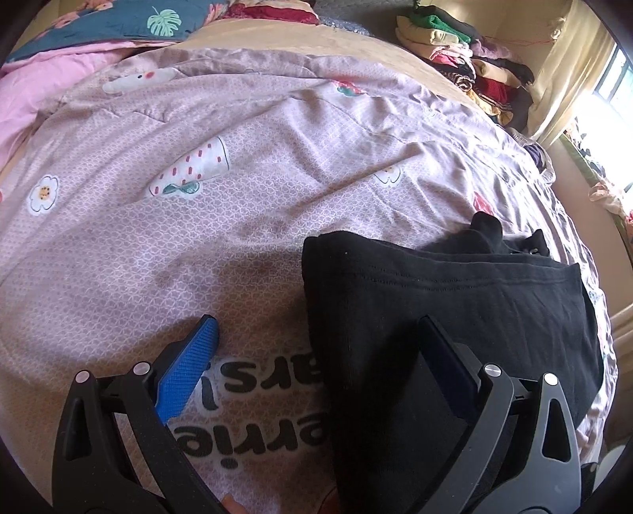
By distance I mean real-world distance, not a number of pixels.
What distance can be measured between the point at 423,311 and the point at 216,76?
311mm

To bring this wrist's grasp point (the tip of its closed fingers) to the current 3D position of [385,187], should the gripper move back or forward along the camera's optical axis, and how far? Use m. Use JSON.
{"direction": "forward", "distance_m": 0.050}

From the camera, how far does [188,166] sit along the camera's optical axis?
0.143 metres

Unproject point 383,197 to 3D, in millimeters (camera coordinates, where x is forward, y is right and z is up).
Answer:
(175, 51, 41)

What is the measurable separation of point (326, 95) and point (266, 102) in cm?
8.2

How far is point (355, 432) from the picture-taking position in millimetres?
78

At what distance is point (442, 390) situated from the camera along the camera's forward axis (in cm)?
7.3

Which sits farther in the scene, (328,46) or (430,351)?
(328,46)

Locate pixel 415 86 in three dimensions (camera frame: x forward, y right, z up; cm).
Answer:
(35.2, 18.8, 31.2)

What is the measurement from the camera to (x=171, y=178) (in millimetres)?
135

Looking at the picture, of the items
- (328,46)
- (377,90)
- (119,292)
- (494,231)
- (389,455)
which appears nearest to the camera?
(389,455)

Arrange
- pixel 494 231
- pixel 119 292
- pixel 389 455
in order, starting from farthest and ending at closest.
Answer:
pixel 494 231 > pixel 119 292 > pixel 389 455

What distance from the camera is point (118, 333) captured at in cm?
8.4

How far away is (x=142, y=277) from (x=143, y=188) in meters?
0.066

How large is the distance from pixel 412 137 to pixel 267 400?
0.298 meters

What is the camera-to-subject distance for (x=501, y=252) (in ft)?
0.549

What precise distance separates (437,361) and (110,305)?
0.504 ft

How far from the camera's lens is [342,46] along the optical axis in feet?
1.929

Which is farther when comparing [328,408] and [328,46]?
[328,46]

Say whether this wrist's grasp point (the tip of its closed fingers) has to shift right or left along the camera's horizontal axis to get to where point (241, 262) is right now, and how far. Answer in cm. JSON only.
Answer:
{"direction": "left", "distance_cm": 3.8}

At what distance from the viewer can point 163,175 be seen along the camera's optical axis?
13.4cm

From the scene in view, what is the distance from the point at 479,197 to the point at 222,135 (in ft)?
0.907

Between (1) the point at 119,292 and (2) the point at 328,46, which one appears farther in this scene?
(2) the point at 328,46

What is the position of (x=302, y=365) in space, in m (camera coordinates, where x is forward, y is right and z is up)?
(0.107, -0.007, -0.053)

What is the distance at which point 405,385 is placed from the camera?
0.091m

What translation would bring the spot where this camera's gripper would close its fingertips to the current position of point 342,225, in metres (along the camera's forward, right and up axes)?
(0.022, 0.017, 0.052)

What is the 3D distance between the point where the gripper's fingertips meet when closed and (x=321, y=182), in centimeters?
9.3
